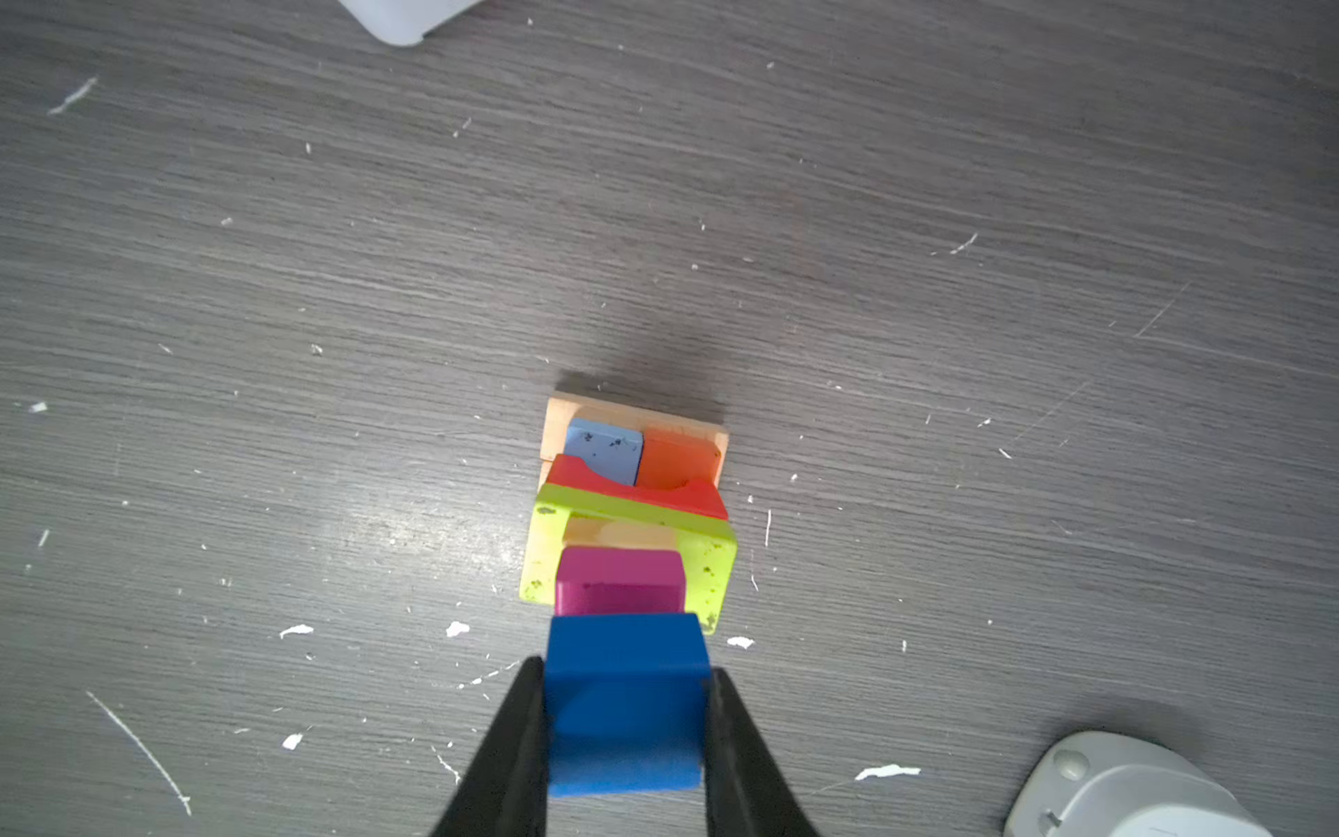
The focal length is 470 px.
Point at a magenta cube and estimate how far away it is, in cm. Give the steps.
Pixel: (607, 579)
Edge pixels: (556, 581), (685, 581)
Span in pixels = 685 - 556 = 129 px
True span ≈ 3.0 cm
Distance from the camera = focal length × true span / span in pixels = 470 × 3.0 / 129 = 10.9 cm
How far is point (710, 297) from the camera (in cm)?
18.9
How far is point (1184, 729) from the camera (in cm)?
24.0
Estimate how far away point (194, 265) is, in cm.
18.4
